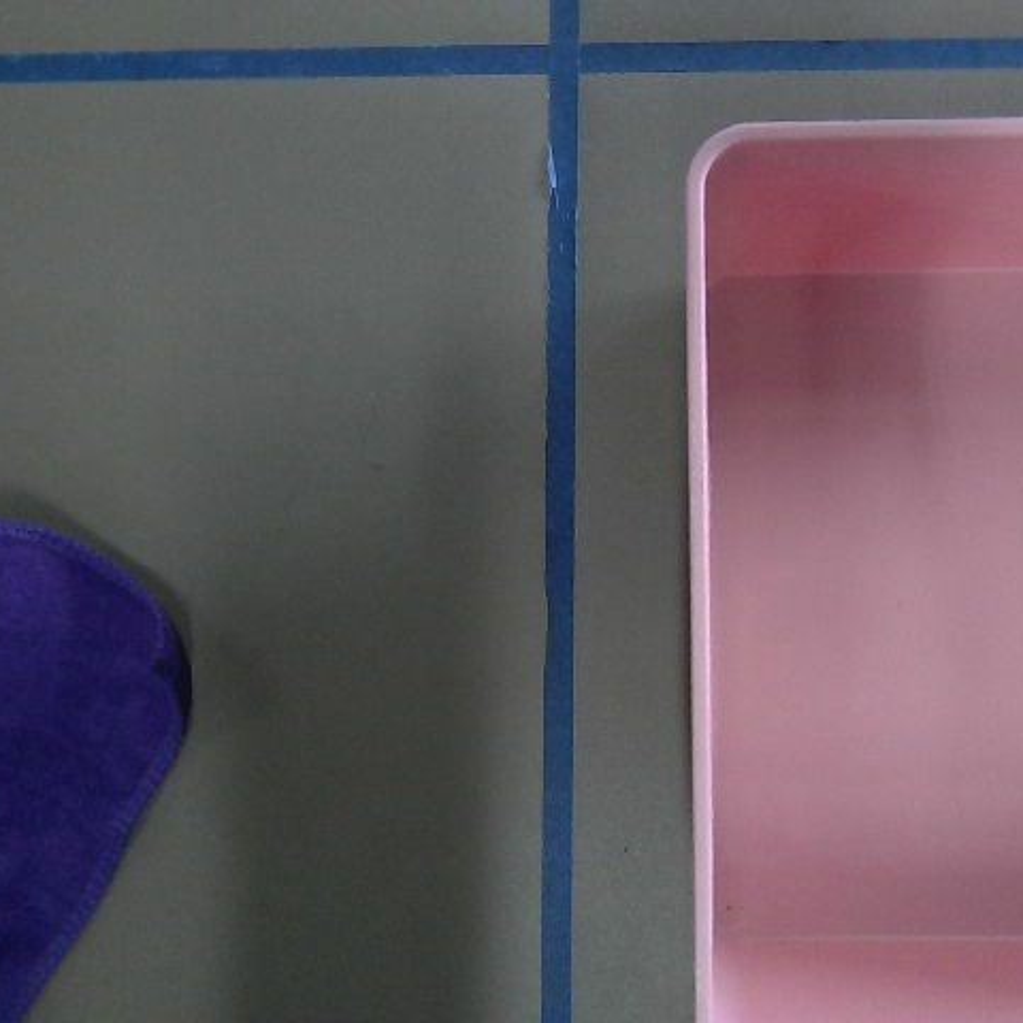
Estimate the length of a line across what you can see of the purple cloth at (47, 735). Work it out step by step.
Actual size ~ 15.4 cm
Endpoints: (47, 531), (47, 977)
Size in pixels = 977 - 531 = 446 px
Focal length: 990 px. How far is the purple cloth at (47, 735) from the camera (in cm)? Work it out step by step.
Distance = focal length * actual size / size in pixels = 990 * 15.4 / 446 = 34.2 cm
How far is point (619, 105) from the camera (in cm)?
33.8
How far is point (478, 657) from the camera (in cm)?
33.8
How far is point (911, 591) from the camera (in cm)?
32.8
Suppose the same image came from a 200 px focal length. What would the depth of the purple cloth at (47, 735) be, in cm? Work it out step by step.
Distance = focal length * actual size / size in pixels = 200 * 15.4 / 446 = 6.9 cm
